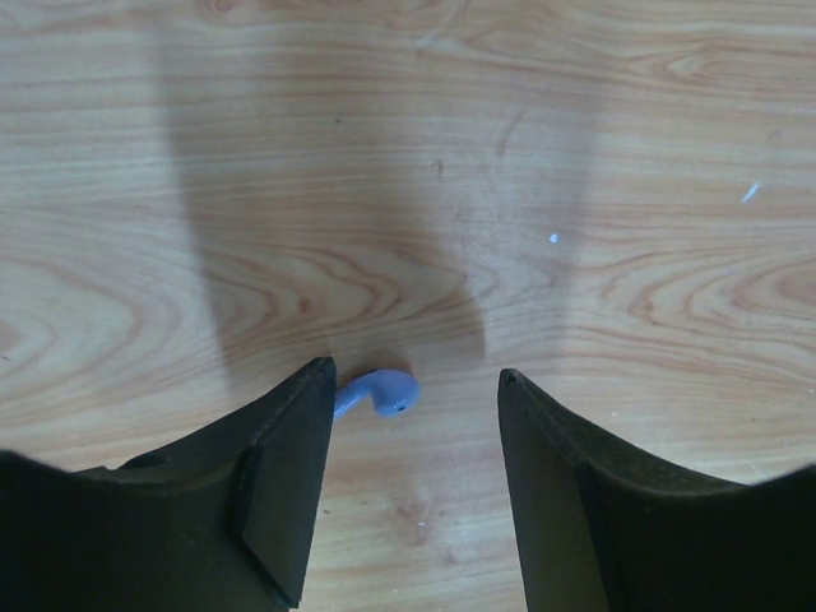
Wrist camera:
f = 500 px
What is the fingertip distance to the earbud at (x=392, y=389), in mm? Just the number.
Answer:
9
